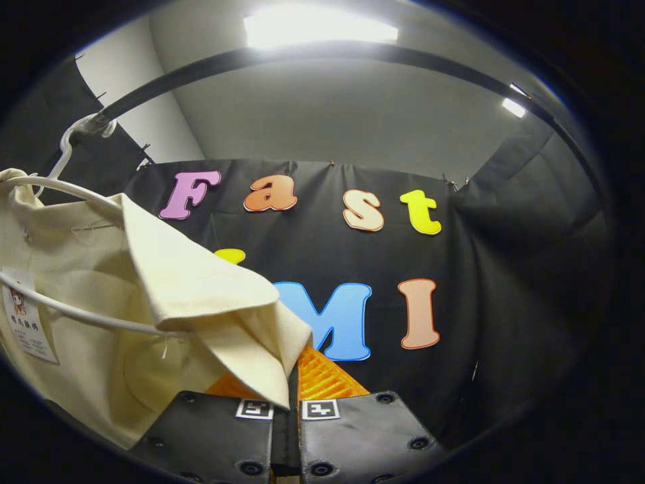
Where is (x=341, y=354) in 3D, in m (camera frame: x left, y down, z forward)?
(-0.070, 0.379, 0.561)

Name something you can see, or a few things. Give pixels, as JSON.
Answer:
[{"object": "black rail", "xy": [327, 51]}]

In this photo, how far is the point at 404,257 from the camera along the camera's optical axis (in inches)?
30.29

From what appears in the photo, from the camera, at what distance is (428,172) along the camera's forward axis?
87.90 inches

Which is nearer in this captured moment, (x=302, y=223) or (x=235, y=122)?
(x=302, y=223)

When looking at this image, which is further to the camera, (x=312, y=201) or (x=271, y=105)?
(x=271, y=105)

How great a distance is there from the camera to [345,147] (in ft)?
6.803

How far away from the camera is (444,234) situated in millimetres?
855

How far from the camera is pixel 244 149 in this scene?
6.849 ft

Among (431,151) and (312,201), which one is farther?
(431,151)

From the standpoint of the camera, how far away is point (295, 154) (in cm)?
219.7

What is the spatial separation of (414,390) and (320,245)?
27.11 inches

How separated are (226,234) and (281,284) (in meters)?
0.298

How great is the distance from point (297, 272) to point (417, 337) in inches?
19.27

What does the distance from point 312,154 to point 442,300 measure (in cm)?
209.0

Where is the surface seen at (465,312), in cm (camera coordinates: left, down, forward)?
(-56.2, 29.4, 64.7)

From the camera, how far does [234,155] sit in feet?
7.083

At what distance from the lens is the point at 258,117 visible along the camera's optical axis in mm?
1713
